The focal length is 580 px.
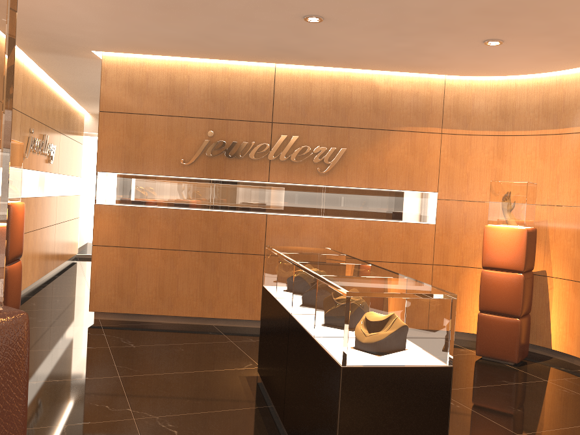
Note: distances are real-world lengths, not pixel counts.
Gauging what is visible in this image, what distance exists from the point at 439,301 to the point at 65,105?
31.9 ft

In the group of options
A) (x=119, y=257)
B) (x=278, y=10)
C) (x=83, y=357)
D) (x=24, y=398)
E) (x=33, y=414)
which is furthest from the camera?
(x=119, y=257)

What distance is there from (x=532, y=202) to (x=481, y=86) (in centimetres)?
171

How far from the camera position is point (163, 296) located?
23.8 ft

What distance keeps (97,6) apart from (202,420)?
3.74 metres

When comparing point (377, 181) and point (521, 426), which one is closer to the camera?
point (521, 426)

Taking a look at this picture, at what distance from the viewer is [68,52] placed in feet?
23.7

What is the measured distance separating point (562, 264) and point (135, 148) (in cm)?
527

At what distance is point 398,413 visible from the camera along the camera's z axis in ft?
9.61

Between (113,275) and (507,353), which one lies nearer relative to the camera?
(507,353)

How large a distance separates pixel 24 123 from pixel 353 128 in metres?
4.51

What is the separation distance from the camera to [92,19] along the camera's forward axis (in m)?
5.70

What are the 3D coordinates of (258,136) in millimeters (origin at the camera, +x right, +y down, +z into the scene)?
(-394, -1017, 7211)

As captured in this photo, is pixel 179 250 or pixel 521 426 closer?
pixel 521 426

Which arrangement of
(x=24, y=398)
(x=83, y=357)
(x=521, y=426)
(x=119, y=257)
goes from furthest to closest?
(x=119, y=257) > (x=83, y=357) > (x=521, y=426) > (x=24, y=398)

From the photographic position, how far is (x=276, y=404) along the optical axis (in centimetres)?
438

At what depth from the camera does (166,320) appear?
7.33 m

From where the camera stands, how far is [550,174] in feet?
22.0

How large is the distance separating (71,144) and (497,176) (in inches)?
331

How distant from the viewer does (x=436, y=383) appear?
117 inches

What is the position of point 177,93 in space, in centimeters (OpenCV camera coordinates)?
(-139, -154, 718)

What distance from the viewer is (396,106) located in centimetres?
723

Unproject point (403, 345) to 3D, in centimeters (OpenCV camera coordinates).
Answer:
(58, 65, 293)
